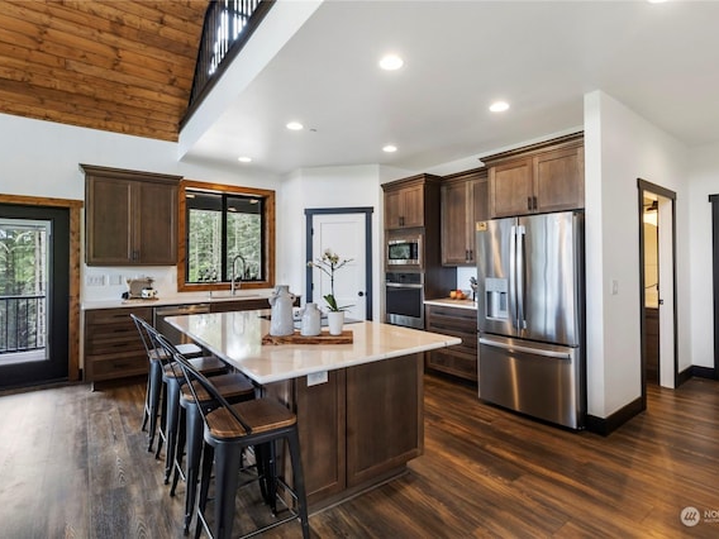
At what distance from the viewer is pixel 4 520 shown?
6.88 feet

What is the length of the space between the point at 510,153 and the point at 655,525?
9.62ft

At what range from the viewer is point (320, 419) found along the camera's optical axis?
6.81 feet

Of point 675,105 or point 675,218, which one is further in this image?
point 675,218

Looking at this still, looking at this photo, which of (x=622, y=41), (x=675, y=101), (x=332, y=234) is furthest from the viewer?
(x=332, y=234)

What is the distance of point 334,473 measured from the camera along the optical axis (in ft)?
6.96

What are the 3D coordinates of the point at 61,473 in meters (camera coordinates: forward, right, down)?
(2.55, -1.88, 1.29)

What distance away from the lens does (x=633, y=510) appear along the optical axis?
2.06 m

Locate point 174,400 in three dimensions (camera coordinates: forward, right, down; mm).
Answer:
(2320, -1075, 762)

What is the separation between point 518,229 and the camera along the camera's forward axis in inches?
132

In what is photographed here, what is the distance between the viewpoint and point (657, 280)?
4.27 metres

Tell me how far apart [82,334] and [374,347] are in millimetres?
3960

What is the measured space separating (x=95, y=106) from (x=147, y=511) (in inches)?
172

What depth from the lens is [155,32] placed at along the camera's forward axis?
4212mm

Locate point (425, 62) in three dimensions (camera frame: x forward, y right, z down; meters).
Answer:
(2.59, 0.44, -1.37)

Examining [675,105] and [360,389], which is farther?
[675,105]

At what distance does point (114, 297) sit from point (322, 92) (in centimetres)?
360

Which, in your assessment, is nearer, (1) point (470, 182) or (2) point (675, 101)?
(2) point (675, 101)

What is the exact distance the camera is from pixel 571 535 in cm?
188

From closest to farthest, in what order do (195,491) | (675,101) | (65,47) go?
1. (195,491)
2. (675,101)
3. (65,47)

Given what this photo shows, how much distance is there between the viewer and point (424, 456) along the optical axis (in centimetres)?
269

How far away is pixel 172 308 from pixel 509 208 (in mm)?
3820

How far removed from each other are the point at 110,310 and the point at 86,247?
810 millimetres
